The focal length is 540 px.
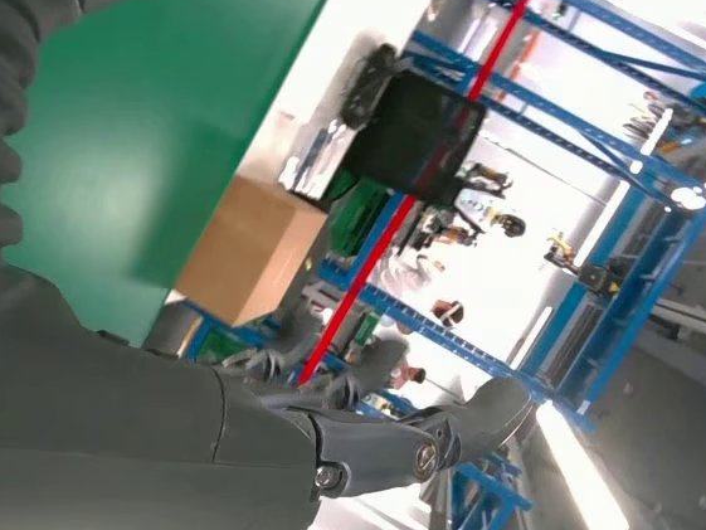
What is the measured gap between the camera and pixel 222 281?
2.784 ft

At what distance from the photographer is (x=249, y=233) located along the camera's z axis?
0.836m

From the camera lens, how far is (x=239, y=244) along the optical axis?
839 mm

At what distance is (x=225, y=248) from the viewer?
84.2cm

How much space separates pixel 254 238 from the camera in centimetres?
83.6
